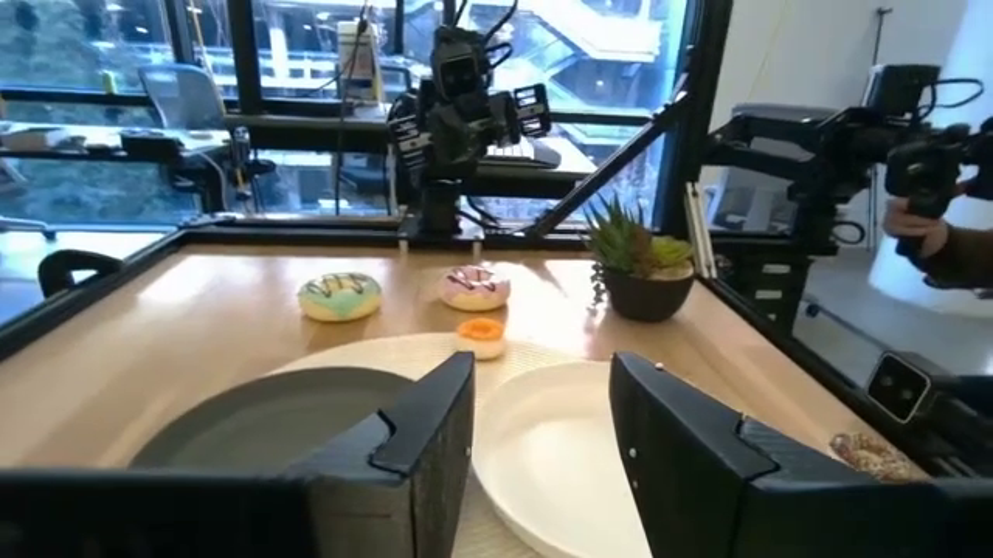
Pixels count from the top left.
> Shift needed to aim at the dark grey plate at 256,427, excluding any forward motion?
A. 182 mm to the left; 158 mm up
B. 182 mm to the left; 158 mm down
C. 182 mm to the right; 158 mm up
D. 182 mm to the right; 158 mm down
B
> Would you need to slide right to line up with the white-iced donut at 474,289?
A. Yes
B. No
B
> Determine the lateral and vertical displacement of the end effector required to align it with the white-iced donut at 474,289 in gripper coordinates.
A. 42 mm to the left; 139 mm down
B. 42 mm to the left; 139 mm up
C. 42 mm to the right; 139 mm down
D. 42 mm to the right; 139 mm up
A
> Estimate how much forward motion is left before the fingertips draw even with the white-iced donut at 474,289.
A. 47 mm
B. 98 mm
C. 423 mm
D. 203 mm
C
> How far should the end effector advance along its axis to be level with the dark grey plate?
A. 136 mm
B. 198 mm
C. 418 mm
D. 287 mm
B
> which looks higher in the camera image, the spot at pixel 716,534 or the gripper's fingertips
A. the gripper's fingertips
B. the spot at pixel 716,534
A
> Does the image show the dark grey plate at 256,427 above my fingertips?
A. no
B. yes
A
